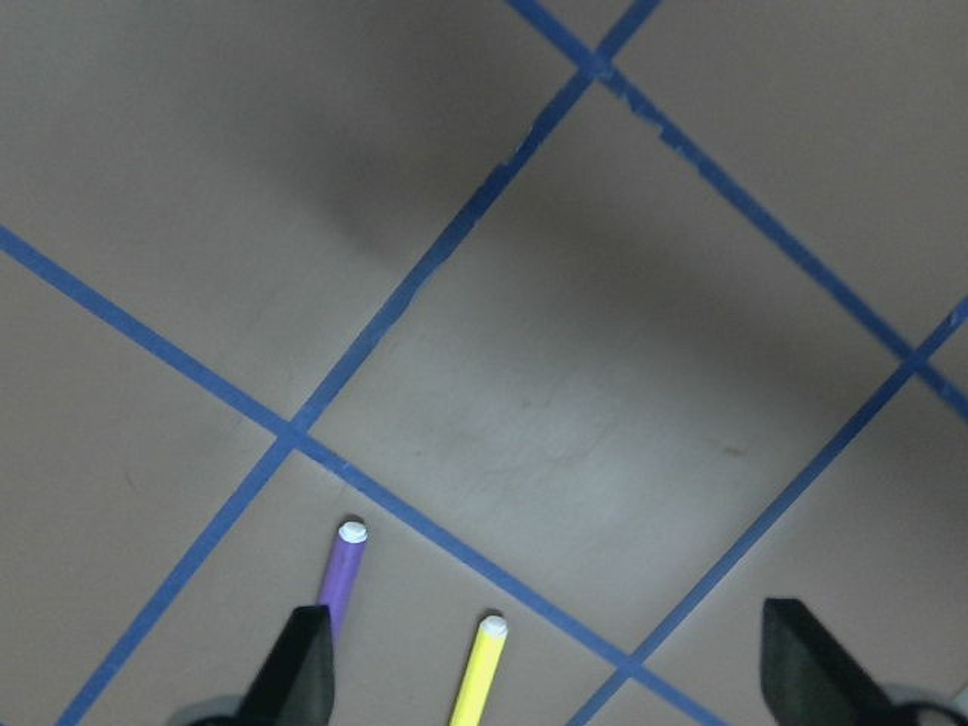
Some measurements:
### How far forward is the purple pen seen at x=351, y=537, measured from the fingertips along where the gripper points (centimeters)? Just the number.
18.3

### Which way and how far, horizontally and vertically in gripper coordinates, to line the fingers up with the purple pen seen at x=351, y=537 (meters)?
0.080 left and 0.048 down

